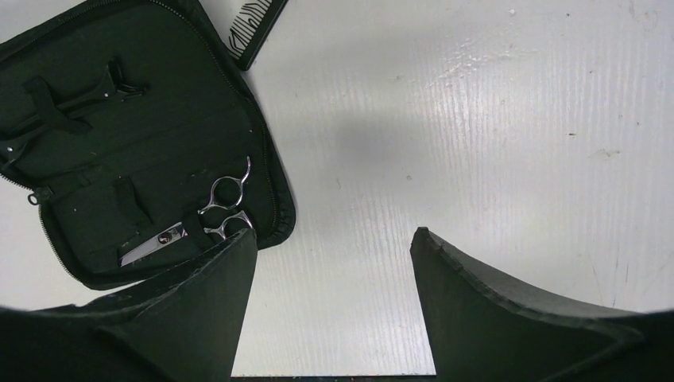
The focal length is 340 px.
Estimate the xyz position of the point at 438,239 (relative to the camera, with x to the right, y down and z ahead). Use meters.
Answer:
(0.038, 0.017, 0.125)

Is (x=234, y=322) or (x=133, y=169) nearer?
(x=234, y=322)

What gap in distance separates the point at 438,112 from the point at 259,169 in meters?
0.133

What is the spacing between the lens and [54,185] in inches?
11.06

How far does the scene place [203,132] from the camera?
0.251 metres

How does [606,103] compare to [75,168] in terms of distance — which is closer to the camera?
[606,103]

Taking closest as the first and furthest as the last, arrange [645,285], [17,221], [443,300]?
[443,300], [645,285], [17,221]

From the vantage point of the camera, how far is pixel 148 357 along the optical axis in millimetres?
65

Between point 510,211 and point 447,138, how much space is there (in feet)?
0.226

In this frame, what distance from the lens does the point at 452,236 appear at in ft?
0.818

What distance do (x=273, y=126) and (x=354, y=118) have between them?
0.059 meters

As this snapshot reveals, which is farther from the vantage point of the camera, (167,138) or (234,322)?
(167,138)

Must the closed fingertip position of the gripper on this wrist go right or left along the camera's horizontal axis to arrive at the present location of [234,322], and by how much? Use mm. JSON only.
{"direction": "left", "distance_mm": 33}

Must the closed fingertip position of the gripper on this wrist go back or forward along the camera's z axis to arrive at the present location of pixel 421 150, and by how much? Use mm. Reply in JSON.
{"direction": "forward", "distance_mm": 88}

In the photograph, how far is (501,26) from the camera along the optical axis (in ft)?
0.691

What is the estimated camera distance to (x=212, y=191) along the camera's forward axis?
260 mm

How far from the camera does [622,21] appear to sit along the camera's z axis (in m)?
0.199

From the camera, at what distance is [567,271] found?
242mm

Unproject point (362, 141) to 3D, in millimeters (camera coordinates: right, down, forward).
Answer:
(20, -37, 242)

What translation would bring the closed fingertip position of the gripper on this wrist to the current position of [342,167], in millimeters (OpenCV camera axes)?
(8, -36, 99)

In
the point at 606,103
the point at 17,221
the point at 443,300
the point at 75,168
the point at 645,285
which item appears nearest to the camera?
the point at 443,300

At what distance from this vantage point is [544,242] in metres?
0.240

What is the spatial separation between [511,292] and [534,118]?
0.183 m

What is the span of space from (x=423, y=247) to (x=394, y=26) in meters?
0.156

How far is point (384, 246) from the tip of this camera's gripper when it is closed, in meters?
0.119

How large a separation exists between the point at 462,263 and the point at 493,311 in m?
0.027

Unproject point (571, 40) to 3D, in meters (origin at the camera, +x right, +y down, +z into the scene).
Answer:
(0.145, -0.092, 0.206)
